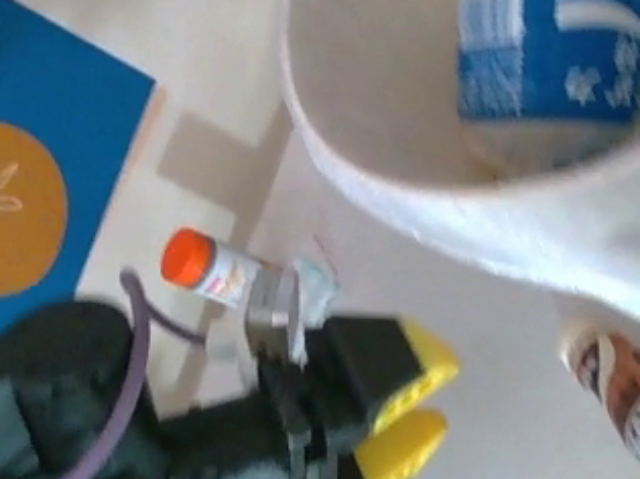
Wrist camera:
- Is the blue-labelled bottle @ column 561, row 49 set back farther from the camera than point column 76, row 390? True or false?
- false
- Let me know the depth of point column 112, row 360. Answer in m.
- That's 0.322 meters.
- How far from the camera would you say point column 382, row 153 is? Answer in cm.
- It's about 28.9 centimeters away.
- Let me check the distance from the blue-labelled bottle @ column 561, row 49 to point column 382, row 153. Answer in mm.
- approx 71 millimeters
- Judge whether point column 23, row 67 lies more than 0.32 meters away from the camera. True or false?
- true
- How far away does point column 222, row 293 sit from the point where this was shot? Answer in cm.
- 72.5 centimeters, roughly.
